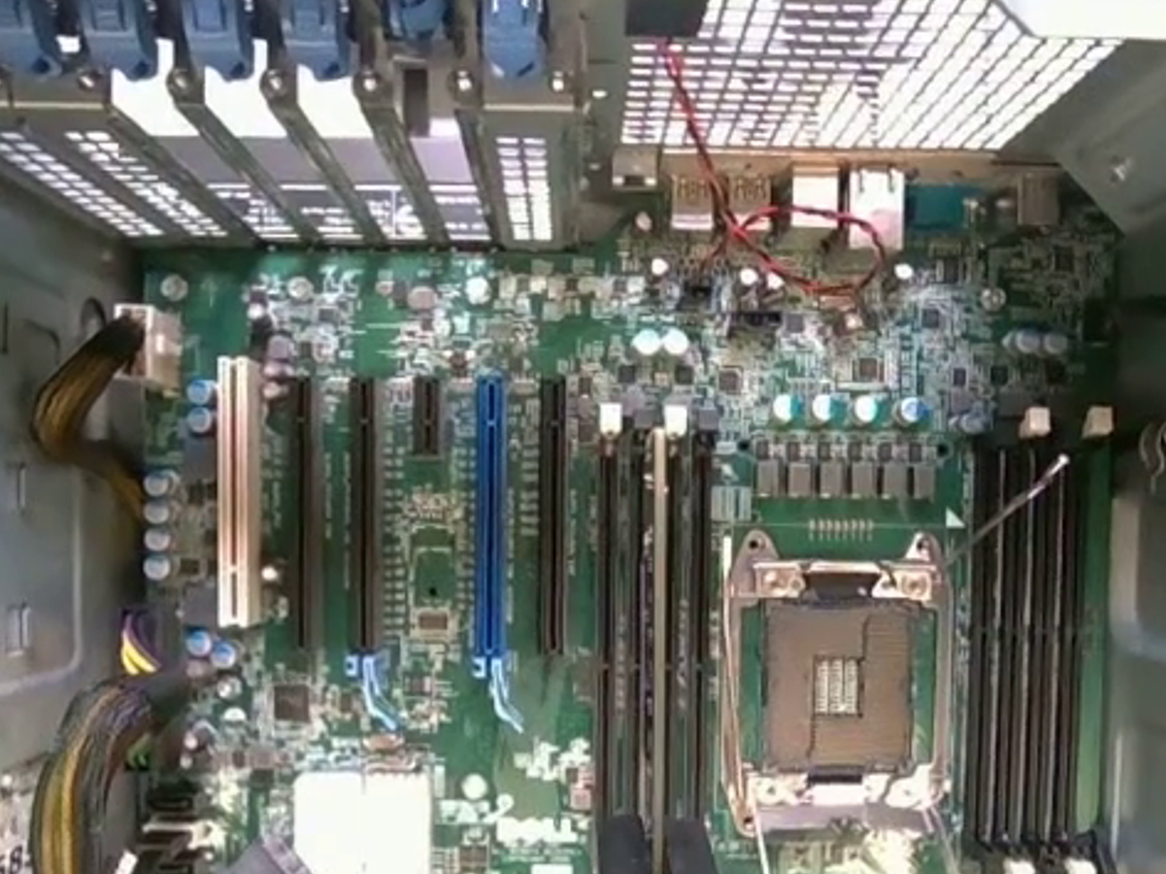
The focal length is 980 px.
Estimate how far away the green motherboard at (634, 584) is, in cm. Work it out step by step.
Physical span ≈ 27.2 cm
Edge pixels: (150, 587), (970, 582)
Span in the image = √((970 - 150)² + (587 - 582)²) = 820 px
Depth = focal length · physical span / span in the image = 980 · 27.2 / 820 = 32.5 cm
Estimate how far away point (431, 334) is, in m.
0.32
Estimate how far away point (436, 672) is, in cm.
32.4
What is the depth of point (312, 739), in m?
0.32
